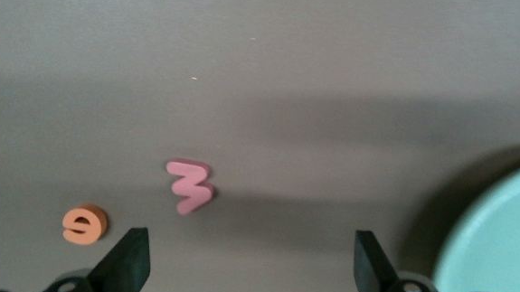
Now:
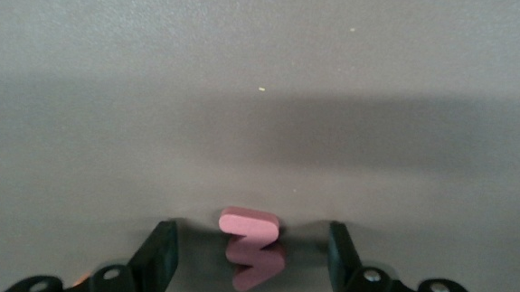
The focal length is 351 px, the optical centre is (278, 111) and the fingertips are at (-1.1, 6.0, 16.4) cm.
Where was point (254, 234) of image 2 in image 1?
[191, 175]
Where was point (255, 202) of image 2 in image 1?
[192, 155]
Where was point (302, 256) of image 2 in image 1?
[225, 190]
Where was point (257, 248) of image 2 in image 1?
[193, 184]
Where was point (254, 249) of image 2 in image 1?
[191, 185]
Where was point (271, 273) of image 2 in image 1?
[203, 201]
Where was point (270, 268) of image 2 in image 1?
[202, 197]
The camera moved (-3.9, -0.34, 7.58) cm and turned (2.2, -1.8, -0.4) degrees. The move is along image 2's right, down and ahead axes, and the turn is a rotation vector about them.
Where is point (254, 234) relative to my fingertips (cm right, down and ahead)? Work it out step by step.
Same point in image 1: (191, 175)
Lens distortion: small
Corrected for the turn = (191, 175) rotated by (-2.2, 1.8, 0.4) degrees = (202, 188)
Parallax in x = 202 - 254 = -52 px
Pixels from centre = 202 - 278 = -76 px
Depth = (focal length * move right - pixels from centre * move ahead) / parallax = (351 * (-3.9) - (-76) * 7.58) / (-52) = (-1368.9 - (-576.08)) / (-52) = -792.82 / (-52) = 15.2 cm
Right of the camera = (x - centre x) * depth / focal length = (254 - 278) * 15.2 / 351 = -1.0 cm
Down from the camera = (y - centre y) * depth / focal length = (234 - 111) * 15.2 / 351 = 5.3 cm
Offset = (right, down, depth) - fingertips = (-1.0, 5.3, 15.2) - (-1.1, 6.0, 16.4) = (0.1, -0.7, -1.2) cm
Between the fingers? yes
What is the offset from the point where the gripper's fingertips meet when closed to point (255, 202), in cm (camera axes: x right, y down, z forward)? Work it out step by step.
Same point in image 1: (192, 155)
Lens distortion: small
Corrected for the turn = (192, 155) rotated by (-2.2, 1.8, 0.4) degrees = (203, 168)
Parallax in x = 203 - 255 = -52 px
Pixels from centre = 203 - 278 = -75 px
Depth = (focal length * move right - pixels from centre * move ahead) / parallax = (351 * (-3.9) - (-75) * 7.58) / (-52) = (-1368.9 - (-568.5)) / (-52) = -800.4 / (-52) = 15.4 cm
Right of the camera = (x - centre x) * depth / focal length = (255 - 278) * 15.4 / 351 = -1.0 cm
Down from the camera = (y - centre y) * depth / focal length = (202 - 111) * 15.4 / 351 = 4.0 cm
Offset = (right, down, depth) - fingertips = (-1.0, 4.0, 15.4) - (-1.1, 6.0, 16.4) = (0.1, -2.0, -1.0) cm
Between the fingers? no
